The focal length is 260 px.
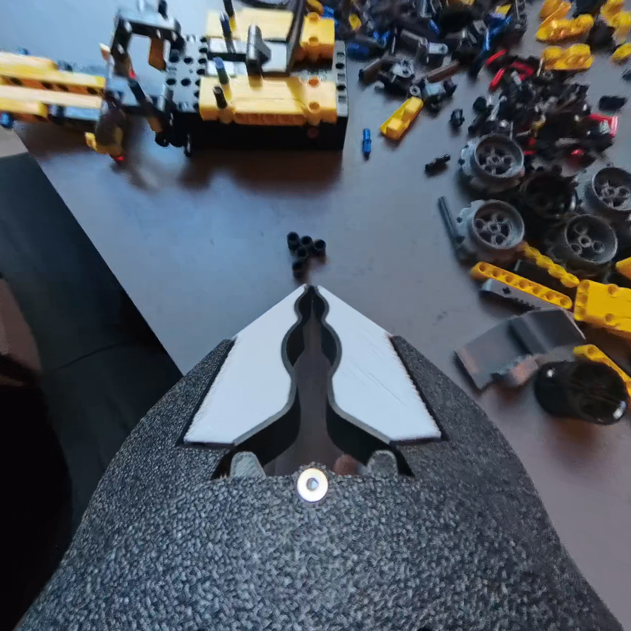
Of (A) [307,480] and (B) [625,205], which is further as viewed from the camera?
(B) [625,205]

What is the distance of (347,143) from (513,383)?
0.174 meters

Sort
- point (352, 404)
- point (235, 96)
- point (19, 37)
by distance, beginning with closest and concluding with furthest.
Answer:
point (352, 404), point (235, 96), point (19, 37)

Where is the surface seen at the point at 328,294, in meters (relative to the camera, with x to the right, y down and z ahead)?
(0.006, -0.010, 0.125)

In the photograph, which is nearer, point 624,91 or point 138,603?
point 138,603

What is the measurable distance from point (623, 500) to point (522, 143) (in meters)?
0.214

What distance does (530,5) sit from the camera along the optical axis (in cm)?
20.5

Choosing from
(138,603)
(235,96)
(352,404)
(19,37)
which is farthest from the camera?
(19,37)

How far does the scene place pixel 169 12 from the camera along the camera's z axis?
194 mm

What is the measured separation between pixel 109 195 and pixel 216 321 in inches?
4.18

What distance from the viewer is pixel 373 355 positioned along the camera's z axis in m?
0.089

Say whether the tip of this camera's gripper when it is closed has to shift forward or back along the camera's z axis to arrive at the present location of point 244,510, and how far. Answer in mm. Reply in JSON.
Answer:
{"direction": "back", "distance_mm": 105}

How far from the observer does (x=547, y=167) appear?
0.177 m

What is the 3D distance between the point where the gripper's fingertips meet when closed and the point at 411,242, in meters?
0.068

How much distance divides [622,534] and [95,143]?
346mm

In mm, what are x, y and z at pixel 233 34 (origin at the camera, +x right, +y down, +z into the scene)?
(-47, -160, 150)

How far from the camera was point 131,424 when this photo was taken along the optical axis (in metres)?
0.209

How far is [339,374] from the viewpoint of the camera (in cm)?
8.2

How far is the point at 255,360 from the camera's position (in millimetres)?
86

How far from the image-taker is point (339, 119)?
15.1cm

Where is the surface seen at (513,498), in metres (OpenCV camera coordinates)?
(0.040, 0.037, 0.053)

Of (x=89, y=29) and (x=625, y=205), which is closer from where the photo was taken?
(x=625, y=205)

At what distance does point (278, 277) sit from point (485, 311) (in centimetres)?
12.4

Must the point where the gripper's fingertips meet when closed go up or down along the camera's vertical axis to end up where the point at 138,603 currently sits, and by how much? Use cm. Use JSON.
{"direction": "down", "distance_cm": 5.5}

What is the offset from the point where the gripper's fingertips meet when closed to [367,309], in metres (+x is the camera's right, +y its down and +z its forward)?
(0.031, 0.010, 0.002)

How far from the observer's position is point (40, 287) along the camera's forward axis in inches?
8.98

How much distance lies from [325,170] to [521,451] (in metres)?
0.198
